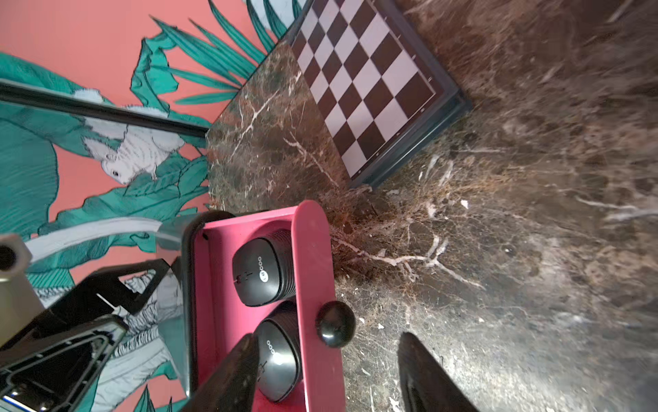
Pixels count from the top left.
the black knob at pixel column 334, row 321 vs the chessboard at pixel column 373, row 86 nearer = the black knob
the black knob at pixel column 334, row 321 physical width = 1.1 in
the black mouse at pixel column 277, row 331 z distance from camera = 7.5 in
